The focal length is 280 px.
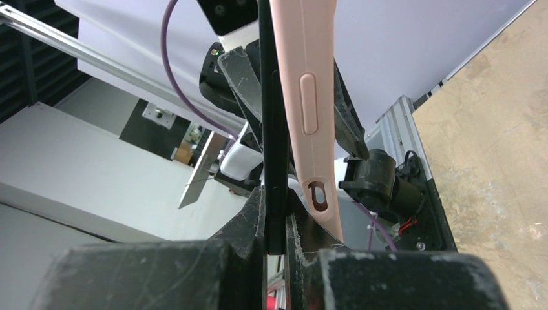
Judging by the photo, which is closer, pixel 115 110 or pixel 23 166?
pixel 23 166

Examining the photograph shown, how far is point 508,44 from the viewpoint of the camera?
464 mm

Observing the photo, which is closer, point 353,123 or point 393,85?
point 353,123

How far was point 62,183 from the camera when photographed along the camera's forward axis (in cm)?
234.3

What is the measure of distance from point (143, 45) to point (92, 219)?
2.18 metres

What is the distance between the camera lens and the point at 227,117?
764 mm

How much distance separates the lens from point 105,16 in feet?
2.37

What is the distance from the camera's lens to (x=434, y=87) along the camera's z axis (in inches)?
24.57

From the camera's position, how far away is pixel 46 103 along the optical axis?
9.032 feet

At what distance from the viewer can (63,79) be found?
9.363 feet

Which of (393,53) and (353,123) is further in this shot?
(393,53)

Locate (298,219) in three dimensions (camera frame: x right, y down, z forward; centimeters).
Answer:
(0.7, 2.1, 9.7)

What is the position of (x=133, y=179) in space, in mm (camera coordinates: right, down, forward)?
(-1385, 199, 2650)

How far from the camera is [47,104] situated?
108.80 inches

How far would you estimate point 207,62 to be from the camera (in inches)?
11.63

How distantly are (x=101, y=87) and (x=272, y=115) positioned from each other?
3715 millimetres

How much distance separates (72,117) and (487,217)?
3322 millimetres

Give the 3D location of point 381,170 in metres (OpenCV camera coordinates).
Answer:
(0.157, 0.018, 0.430)

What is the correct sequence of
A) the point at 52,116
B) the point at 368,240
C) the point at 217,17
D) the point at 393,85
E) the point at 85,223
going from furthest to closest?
the point at 52,116 > the point at 85,223 > the point at 393,85 > the point at 368,240 > the point at 217,17

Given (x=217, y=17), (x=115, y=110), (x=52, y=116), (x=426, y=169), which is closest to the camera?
(x=217, y=17)

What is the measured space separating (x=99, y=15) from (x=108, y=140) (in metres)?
2.38

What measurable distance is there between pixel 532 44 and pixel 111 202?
2803 millimetres

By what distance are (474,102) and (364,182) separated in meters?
0.25
